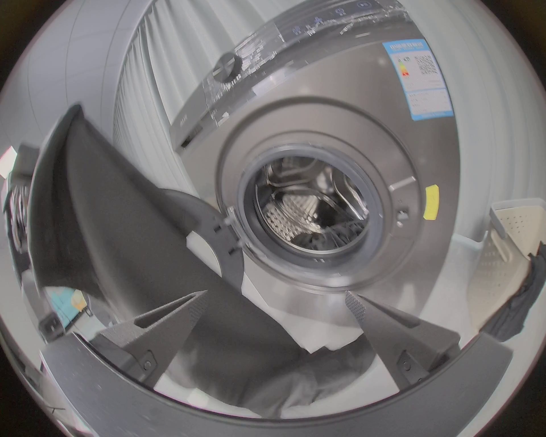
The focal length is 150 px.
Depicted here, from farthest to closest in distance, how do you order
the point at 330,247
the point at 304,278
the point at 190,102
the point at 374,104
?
the point at 330,247
the point at 304,278
the point at 190,102
the point at 374,104

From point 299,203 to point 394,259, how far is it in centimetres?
44.5

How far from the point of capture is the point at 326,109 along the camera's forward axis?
171mm

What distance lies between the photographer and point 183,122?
29.9cm

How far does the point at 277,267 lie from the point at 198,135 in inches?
16.22

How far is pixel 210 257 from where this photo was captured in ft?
1.18

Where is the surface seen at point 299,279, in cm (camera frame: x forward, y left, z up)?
(40.4, -7.3, -17.6)

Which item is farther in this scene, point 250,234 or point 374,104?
point 250,234

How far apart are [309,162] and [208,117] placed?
0.36 meters

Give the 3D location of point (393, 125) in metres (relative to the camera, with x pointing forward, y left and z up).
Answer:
(0.138, -0.156, 0.121)

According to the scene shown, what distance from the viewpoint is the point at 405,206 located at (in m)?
0.18

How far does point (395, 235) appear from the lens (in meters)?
0.21

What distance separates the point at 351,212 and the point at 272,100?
1.523ft

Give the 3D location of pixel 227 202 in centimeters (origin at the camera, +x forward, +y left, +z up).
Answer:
(38.8, 12.3, 4.3)

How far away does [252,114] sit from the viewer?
0.729ft

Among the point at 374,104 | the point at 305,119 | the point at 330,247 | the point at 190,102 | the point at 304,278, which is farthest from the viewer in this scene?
the point at 330,247

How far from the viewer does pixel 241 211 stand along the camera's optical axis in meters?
0.37

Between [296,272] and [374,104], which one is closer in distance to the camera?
[374,104]

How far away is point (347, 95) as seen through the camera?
146 mm

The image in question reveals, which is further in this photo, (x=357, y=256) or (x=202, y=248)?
(x=202, y=248)

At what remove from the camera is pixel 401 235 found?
20.5 centimetres

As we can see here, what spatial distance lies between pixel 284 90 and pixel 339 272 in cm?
37.3

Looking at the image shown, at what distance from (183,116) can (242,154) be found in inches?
8.14
